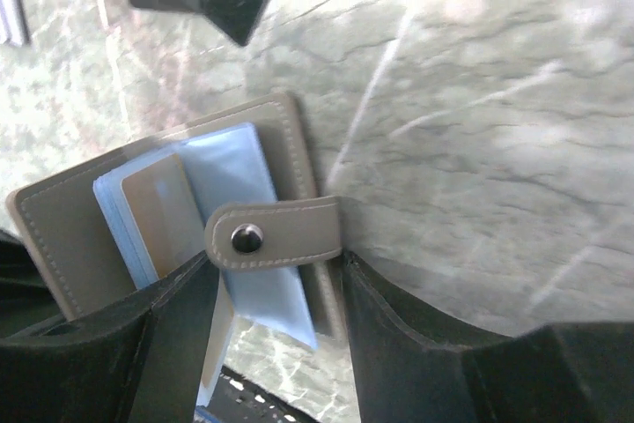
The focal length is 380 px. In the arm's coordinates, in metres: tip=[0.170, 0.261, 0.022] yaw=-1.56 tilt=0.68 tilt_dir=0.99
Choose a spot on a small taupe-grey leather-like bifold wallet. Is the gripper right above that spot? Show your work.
Small taupe-grey leather-like bifold wallet: pixel (282, 233)
Where the gripper would land: (302, 237)
Offset right in the image: about 0.010 m, after correcting for the viewing angle (in raw pixels, the point is left of the landing spot)
Offset up in the image: about 0.021 m
Image right, in the arm's axes = (cos(yaw), sin(yaw)) = (cos(-1.56), sin(-1.56)) = (0.011, -1.000)
Image up, in the arm's axes = (-sin(yaw), cos(yaw)) = (1.000, 0.011)
Move = offset right * image right + offset up * image up = 0.010 * (0.011, -1.000) + 0.021 * (1.000, 0.011) = (0.021, -0.010) m
Target = tip + move = (0.170, 0.261) + (0.021, -0.010) = (0.191, 0.251) m
Distance to move = sqrt(0.021^2 + (-0.010)^2) = 0.023 m
Lined up (within 0.02 m)? 0.023 >= 0.02, so no
